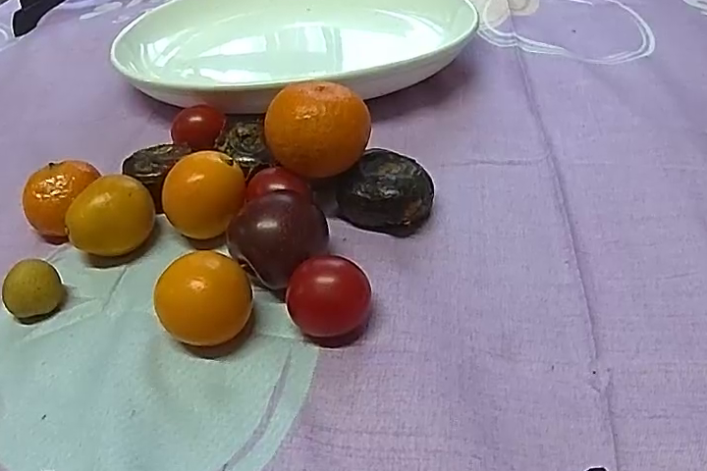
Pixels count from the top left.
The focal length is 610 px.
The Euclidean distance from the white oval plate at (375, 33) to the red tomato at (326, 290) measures 29.0 cm.
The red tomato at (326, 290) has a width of 3.0 cm.
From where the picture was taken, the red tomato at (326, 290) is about 21.0 cm away.
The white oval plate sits 41.9 cm from the camera.
